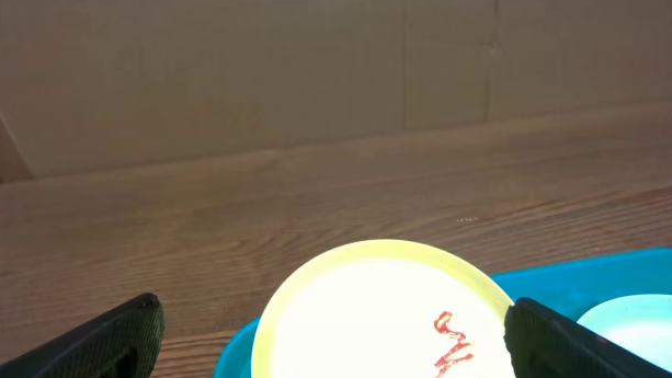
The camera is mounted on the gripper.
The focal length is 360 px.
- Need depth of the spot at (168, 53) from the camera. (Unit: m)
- About 0.541 m.
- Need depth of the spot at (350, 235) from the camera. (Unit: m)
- About 0.390 m.
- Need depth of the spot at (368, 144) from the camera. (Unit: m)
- About 0.596 m.
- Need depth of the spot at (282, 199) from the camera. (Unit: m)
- About 0.470 m.
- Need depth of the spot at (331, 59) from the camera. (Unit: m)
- About 0.564 m.
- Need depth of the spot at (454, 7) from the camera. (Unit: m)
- About 0.540 m.
